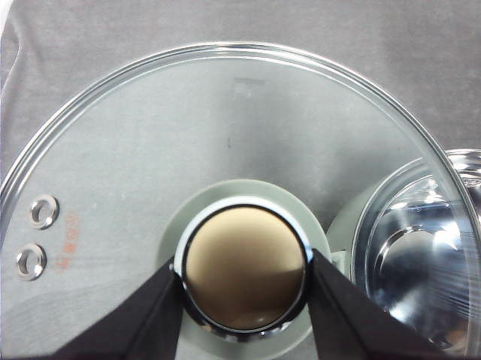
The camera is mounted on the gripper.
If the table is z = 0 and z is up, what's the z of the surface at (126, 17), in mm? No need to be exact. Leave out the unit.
0
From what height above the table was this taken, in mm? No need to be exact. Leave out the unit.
420
